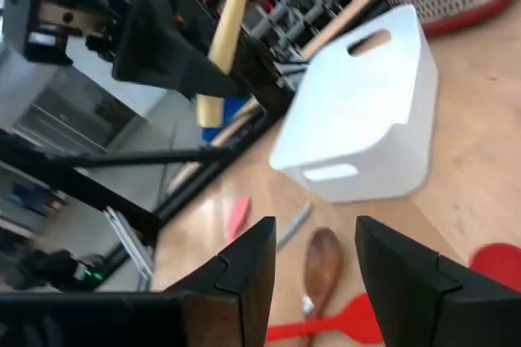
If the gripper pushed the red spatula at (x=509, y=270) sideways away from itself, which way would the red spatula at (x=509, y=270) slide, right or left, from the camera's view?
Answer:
right
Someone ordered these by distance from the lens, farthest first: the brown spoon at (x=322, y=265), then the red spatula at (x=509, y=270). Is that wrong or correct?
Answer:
correct
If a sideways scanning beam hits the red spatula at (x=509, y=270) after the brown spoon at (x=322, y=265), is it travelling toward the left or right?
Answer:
right
